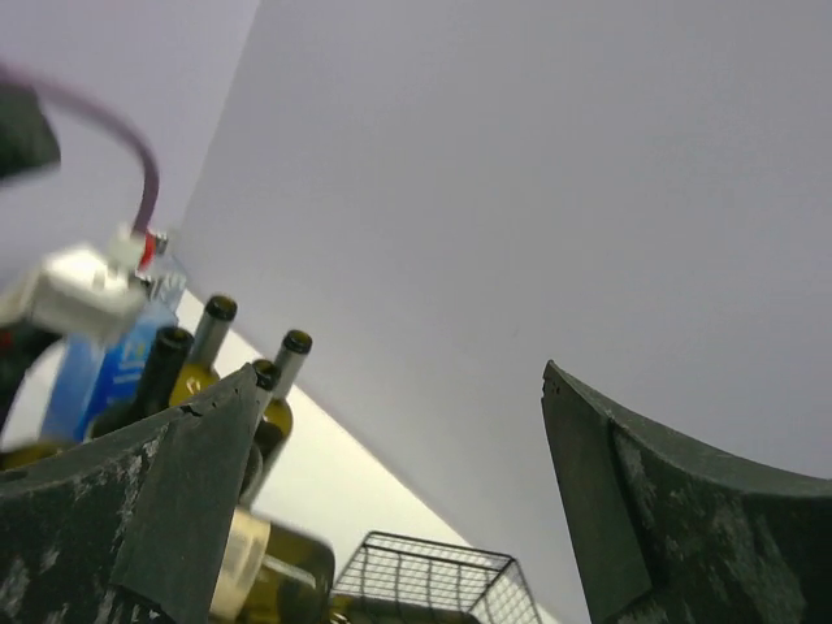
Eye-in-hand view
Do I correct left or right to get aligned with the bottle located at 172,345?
Left.
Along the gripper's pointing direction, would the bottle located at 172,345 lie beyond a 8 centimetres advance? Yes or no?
Yes.
